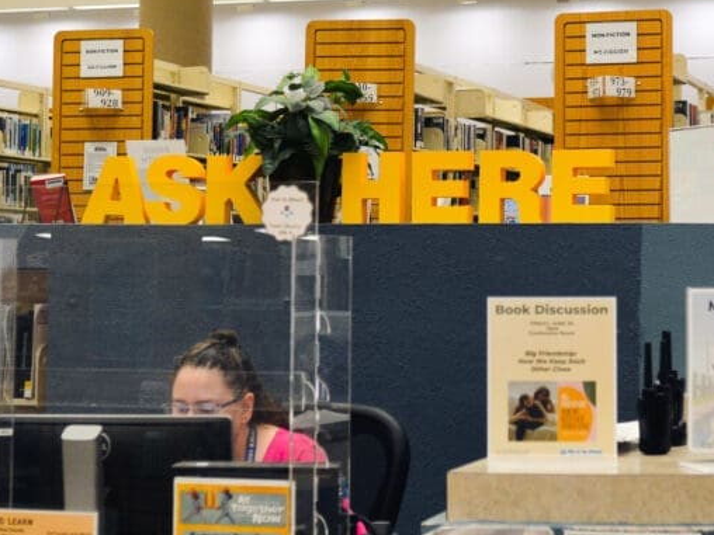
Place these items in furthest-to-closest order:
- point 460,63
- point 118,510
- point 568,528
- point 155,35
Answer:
point 460,63 > point 155,35 > point 118,510 > point 568,528

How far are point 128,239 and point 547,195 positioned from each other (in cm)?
201

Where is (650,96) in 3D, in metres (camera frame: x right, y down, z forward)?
(1.34, -0.78, 7.18)

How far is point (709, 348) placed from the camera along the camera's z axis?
7.94 ft

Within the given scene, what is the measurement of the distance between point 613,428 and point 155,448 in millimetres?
811

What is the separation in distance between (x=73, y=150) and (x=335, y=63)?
1.41m

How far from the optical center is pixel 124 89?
8.06 meters

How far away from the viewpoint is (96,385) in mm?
2879

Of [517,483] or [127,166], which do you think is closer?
[517,483]

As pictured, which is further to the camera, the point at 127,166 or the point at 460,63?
the point at 460,63

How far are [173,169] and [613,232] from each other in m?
1.30

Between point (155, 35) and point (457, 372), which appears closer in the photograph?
point (457, 372)

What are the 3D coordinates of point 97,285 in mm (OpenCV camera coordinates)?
(-486, 33, 3031)

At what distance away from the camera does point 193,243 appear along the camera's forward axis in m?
2.96

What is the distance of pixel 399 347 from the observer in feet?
13.7

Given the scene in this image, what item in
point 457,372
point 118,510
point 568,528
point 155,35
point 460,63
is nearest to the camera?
point 568,528

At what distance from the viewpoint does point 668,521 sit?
227 centimetres

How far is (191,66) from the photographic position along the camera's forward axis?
964cm

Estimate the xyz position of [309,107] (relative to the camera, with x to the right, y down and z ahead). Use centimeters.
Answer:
(-13, -45, 442)

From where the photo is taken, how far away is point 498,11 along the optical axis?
1461 cm

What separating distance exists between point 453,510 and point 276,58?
1315 centimetres

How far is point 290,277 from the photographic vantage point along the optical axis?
2771mm

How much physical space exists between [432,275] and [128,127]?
4.18 meters
